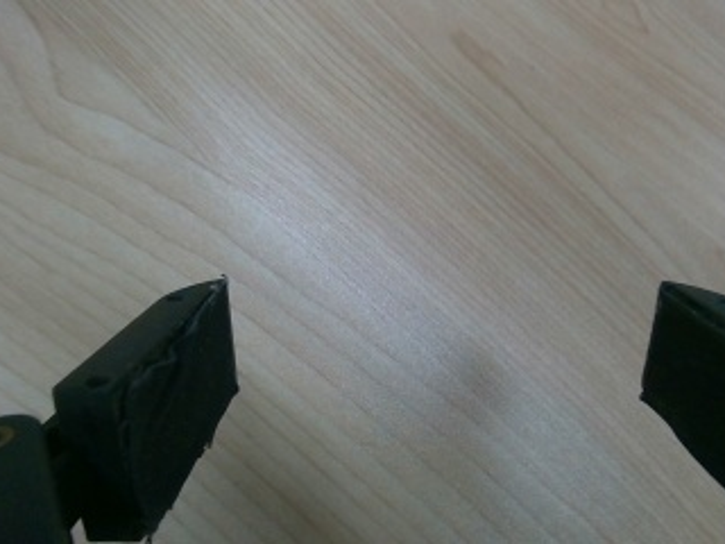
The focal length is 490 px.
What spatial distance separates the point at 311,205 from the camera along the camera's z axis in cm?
15.2

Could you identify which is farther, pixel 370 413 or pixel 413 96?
pixel 413 96

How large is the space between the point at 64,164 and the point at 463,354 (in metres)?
0.130

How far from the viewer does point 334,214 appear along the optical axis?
15.2cm

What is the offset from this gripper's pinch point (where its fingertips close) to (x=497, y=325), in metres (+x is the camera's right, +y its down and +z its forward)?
(0.025, 0.010, 0.036)

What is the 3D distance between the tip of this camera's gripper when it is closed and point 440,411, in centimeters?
4.5

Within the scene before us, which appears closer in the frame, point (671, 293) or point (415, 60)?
point (671, 293)

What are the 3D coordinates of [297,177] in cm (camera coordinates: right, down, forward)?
(-2.0, -2.9, 15.4)

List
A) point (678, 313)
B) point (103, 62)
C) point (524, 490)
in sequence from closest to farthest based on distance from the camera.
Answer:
1. point (678, 313)
2. point (524, 490)
3. point (103, 62)

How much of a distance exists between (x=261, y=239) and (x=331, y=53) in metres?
0.068

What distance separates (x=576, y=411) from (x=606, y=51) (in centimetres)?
13.0

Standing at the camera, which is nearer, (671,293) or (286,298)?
(671,293)

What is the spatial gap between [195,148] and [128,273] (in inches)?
1.66

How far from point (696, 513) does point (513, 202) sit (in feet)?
0.357

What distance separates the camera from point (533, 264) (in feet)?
0.503

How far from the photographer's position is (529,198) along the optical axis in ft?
0.520

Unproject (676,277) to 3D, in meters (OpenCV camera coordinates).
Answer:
(0.104, 0.002, 0.156)

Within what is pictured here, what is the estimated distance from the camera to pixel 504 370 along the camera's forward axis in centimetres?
14.5

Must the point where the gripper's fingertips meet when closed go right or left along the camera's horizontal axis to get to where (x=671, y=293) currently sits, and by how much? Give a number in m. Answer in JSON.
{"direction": "right", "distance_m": 0.037}

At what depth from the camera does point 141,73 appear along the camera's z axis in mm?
158

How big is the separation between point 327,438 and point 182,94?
113 mm

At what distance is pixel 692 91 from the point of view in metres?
0.174

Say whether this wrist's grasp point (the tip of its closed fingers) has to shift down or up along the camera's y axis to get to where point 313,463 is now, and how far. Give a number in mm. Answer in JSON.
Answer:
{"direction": "down", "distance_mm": 46}

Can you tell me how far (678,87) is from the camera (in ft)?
0.571

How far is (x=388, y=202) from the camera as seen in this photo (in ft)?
0.506

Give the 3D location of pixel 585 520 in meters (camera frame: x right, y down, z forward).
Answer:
(0.064, 0.071, 0.137)

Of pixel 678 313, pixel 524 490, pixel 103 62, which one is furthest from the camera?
pixel 103 62
